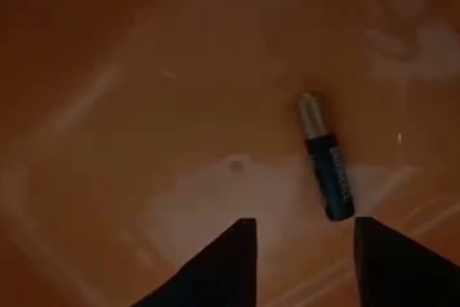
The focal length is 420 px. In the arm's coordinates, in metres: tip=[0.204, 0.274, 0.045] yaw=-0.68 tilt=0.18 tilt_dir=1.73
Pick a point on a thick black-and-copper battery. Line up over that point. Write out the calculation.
Thick black-and-copper battery: at (322, 144)
Where the gripper would land: (308, 190)
Error right in the picture ≈ 0.005 m
Error up in the picture ≈ 0.017 m
Picture right, in the arm's axes = (cos(yaw), sin(yaw)) = (cos(-0.68), sin(-0.68)) = (0.778, -0.629)
Picture up, in the arm's axes = (-sin(yaw), cos(yaw)) = (0.629, 0.778)
Move = error right * picture right + error up * picture up = 0.005 * (0.778, -0.629) + 0.017 * (0.629, 0.778) = (0.015, 0.010) m
Goal = tip + move = (0.204, 0.274) + (0.015, 0.010) = (0.219, 0.284) m
Distance to move = sqrt(0.015^2 + 0.010^2) = 0.018 m
Lined up before the move (within 0.02 m)? 0.018 < 0.02, so yes
